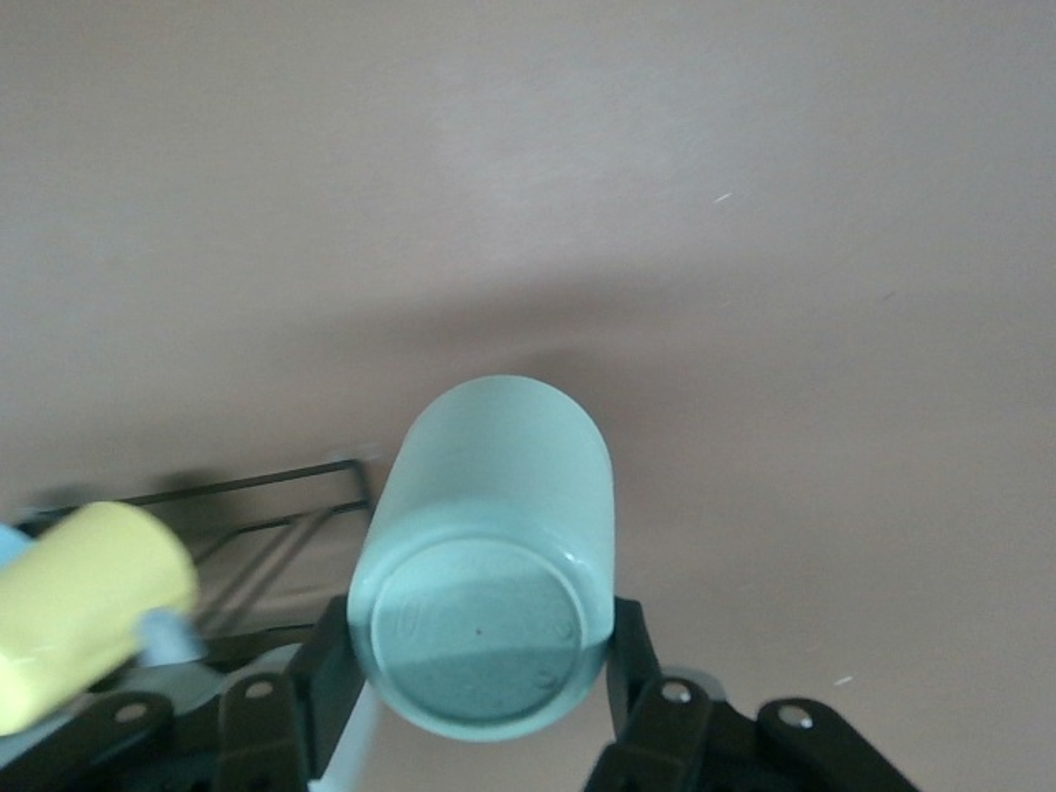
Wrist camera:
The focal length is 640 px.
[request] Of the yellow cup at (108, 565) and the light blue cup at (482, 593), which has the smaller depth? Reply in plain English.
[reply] Of the yellow cup at (108, 565) and the light blue cup at (482, 593), the camera is closer to the light blue cup.
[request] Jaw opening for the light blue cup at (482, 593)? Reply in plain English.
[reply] The breadth of the light blue cup at (482, 593) is about 5.3 centimetres.
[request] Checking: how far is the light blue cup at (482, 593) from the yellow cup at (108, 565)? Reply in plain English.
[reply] The real-world distance between the light blue cup at (482, 593) and the yellow cup at (108, 565) is approximately 25.6 centimetres.
